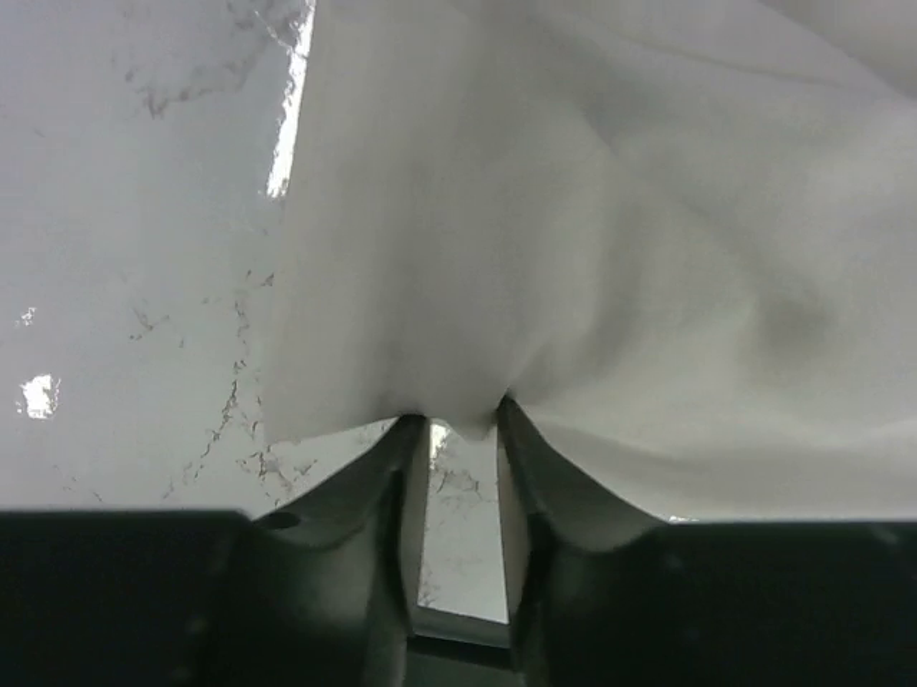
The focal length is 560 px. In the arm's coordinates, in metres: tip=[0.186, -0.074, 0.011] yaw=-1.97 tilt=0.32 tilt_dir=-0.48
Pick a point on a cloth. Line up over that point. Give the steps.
Cloth: pixel (628, 215)
Going straight down, the gripper lands at: (459, 409)
Error right in the picture: about 0.036 m
Error up in the picture: about 0.055 m
Picture right, in the arm's axes = (cos(yaw), sin(yaw)) = (cos(-1.97), sin(-1.97)) = (-0.389, -0.921)
Picture up, in the arm's axes = (-sin(yaw), cos(yaw)) = (0.921, -0.389)
Move = error right * picture right + error up * picture up = 0.036 * (-0.389, -0.921) + 0.055 * (0.921, -0.389) = (0.037, -0.055) m
Target = tip + move = (0.186, -0.074) + (0.037, -0.055) = (0.223, -0.129) m
Distance to move = sqrt(0.037^2 + (-0.055)^2) = 0.066 m
Lined up already (within 0.02 m)? 0.066 >= 0.02, so no
